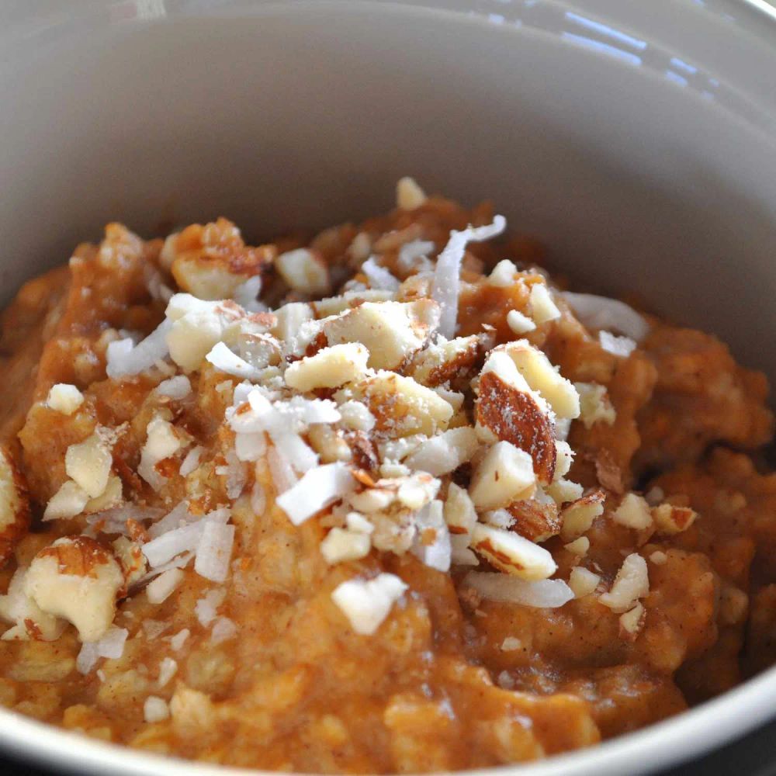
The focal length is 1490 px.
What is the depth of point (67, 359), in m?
0.173
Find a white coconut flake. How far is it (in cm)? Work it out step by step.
Position in the image: (453, 270)
Endpoints: (439, 330), (495, 216)
Apparent span = √((495 − 439)² + (330 − 216)²) = 127 px
Actual span ≈ 1.5 cm
Distance from the camera = focal length × actual span ÷ apparent span = 1490 × 1.5 ÷ 127 = 17.6 cm
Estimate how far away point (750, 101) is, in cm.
17.9
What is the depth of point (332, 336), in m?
0.164
